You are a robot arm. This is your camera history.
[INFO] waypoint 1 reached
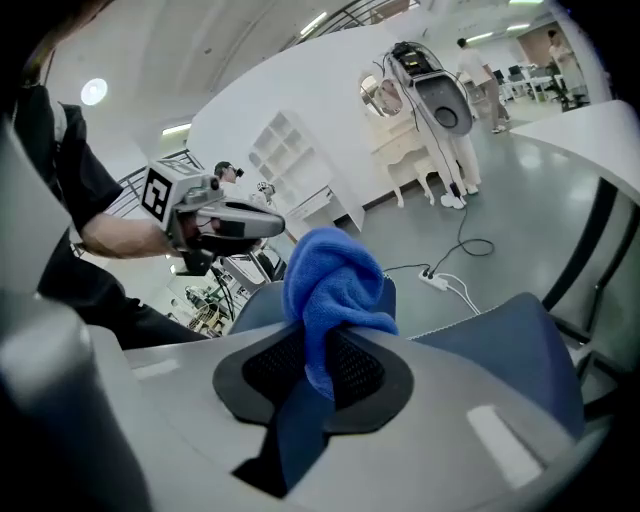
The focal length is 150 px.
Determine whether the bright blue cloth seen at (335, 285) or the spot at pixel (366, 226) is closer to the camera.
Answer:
Closer: the bright blue cloth seen at (335, 285)
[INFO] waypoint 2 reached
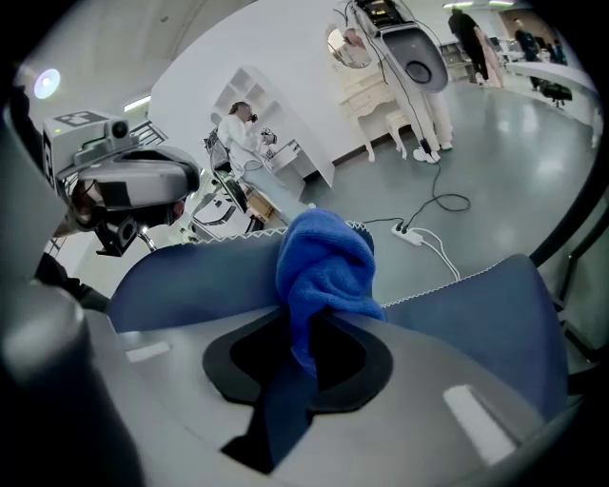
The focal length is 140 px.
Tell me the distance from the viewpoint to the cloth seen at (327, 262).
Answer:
That's 0.11 metres.
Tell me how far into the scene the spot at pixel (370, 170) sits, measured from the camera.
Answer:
Depth: 1.48 metres.
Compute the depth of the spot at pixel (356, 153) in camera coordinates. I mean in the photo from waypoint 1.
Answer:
About 1.92 metres from the camera.
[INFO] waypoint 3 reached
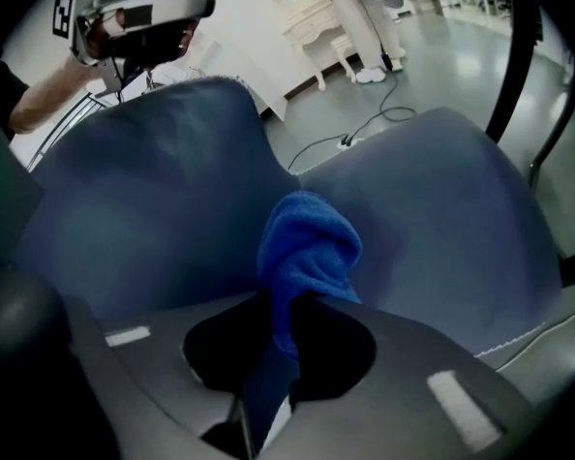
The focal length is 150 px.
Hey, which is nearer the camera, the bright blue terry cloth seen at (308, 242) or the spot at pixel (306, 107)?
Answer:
The bright blue terry cloth seen at (308, 242), by the look of it.
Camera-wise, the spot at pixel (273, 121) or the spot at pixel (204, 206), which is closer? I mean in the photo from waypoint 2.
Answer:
Closer: the spot at pixel (273, 121)
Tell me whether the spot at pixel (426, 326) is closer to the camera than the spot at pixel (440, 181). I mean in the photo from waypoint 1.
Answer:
Yep
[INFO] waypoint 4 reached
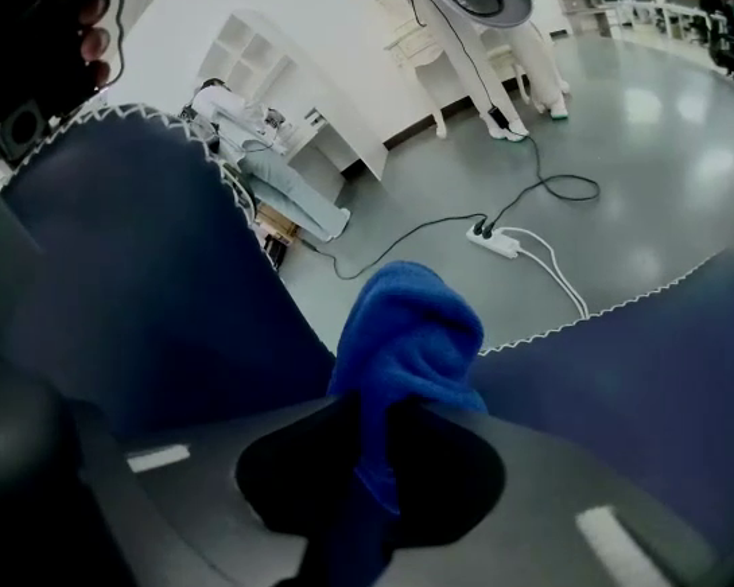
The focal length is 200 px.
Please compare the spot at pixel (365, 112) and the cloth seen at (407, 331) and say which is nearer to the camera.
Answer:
the cloth seen at (407, 331)
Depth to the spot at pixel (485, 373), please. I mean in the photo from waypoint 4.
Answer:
I'd say 0.14 metres.
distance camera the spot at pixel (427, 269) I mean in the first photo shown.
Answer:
Looks like 0.88 metres.
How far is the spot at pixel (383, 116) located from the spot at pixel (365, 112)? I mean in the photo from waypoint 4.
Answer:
Around 0.17 metres.
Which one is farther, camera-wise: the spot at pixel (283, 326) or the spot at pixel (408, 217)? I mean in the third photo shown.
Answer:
The spot at pixel (408, 217) sits farther back.
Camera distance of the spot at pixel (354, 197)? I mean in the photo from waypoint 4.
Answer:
1.79 metres from the camera.
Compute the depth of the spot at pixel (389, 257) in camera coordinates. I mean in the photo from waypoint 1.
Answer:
1.29 metres.
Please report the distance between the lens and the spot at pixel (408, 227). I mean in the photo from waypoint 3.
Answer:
It's about 0.17 metres away.
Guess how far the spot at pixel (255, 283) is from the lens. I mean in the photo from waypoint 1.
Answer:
Estimated at 2.40 metres.
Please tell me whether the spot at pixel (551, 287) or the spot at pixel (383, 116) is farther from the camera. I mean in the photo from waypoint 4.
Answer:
I think the spot at pixel (383, 116).
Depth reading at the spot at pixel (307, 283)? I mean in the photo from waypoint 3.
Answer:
Close to 0.09 metres.
